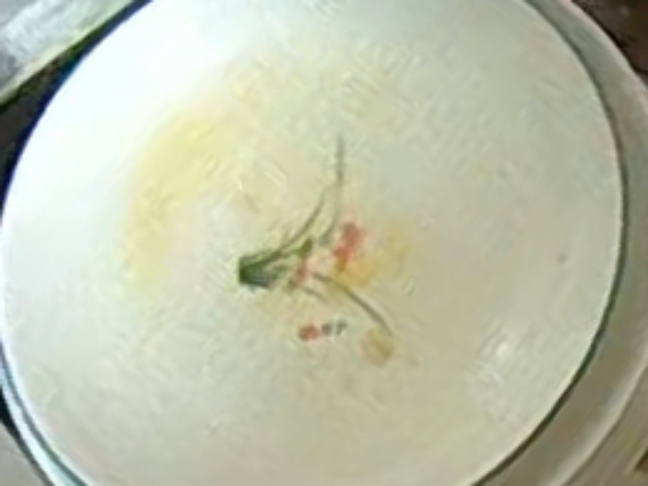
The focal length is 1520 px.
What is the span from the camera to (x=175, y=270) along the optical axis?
1.721 ft

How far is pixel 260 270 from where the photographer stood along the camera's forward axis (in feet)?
1.703

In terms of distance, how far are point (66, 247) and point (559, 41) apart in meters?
0.181

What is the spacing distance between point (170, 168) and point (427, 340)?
0.115 m

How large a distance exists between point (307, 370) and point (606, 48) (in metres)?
0.144

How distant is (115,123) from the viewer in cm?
54.8

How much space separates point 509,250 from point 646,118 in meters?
0.062

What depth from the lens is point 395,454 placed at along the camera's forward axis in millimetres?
473

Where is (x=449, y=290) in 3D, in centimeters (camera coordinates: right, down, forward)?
(4.1, 1.6, 49.6)

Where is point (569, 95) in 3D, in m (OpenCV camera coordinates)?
(0.079, -0.047, 0.487)

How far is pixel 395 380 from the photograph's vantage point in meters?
0.491

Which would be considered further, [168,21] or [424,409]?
[168,21]

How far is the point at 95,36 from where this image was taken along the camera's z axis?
548 millimetres

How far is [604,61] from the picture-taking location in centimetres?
48.9

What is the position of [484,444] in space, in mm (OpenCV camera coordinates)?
(49, 62, 466)

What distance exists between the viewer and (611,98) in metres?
0.480

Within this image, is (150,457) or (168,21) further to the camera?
(168,21)

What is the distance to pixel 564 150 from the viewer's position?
1.592 feet

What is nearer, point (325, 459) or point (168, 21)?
point (325, 459)

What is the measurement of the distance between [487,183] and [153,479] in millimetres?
141

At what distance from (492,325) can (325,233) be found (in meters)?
0.070
